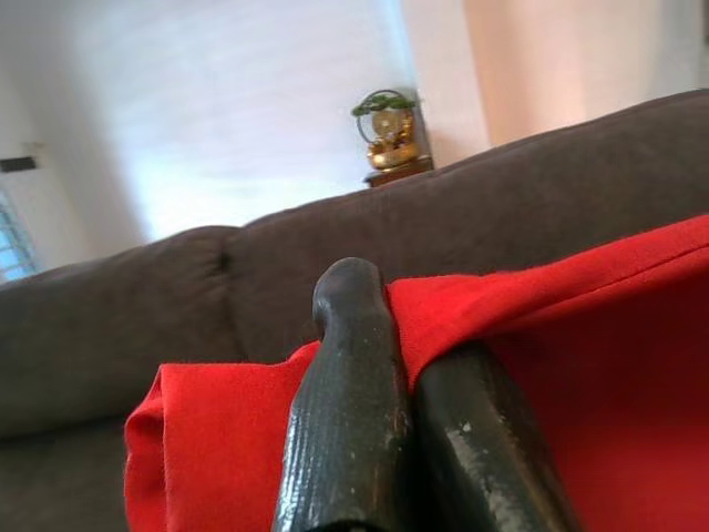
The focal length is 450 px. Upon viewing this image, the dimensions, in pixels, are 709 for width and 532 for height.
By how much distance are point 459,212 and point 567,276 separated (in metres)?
0.44

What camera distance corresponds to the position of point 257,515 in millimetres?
73

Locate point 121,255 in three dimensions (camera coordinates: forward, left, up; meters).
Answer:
(0.654, 0.344, 0.015)

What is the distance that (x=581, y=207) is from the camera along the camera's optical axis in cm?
46.5

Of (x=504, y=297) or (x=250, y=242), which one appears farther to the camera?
(x=250, y=242)

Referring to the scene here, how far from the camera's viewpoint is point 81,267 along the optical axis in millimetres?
671

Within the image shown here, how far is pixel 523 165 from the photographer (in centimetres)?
48.3

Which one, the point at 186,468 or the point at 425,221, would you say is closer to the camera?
the point at 186,468

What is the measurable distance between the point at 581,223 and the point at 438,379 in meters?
0.47

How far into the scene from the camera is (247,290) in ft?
1.86

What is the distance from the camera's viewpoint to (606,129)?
472mm

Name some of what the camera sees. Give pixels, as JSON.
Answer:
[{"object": "gold ornament", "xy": [390, 132]}]

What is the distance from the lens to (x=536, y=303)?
6.3 cm

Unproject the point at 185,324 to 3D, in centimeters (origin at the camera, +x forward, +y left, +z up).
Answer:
(57.8, 22.0, -7.6)

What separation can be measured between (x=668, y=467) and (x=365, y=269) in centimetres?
6.5

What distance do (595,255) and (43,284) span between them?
795 millimetres

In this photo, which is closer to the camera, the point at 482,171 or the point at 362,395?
the point at 362,395

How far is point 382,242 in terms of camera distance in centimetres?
51.0
